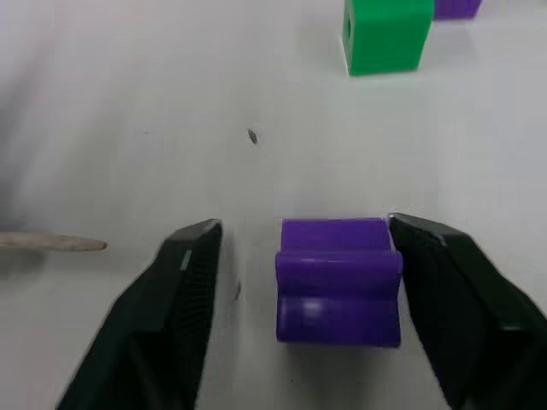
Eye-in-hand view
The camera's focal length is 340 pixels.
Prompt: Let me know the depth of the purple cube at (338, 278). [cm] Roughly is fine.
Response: Close to 8 cm.

